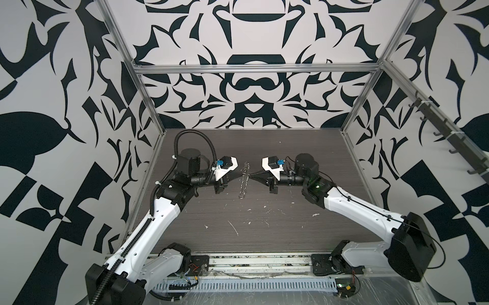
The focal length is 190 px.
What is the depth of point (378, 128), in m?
0.973
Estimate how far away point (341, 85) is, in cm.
104.4
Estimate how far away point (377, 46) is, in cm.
88.6
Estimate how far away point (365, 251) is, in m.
0.558
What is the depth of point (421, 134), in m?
0.737
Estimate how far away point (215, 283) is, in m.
0.720
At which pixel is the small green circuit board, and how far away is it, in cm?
(344, 288), 71.6 cm
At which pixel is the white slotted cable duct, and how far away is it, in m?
(218, 285), 0.716 m
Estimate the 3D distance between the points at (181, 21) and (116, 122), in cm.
51.4
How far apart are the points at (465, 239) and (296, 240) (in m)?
0.523
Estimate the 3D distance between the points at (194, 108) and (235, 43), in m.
0.442
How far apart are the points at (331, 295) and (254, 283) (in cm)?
28.0
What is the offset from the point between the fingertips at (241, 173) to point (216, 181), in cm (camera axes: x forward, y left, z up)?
-6.6, 7.9, -1.7
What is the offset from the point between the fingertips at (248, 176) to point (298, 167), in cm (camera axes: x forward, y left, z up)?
-8.7, -15.0, 4.2
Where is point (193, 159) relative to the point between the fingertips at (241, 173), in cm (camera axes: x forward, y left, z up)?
-13.2, 13.5, 5.9
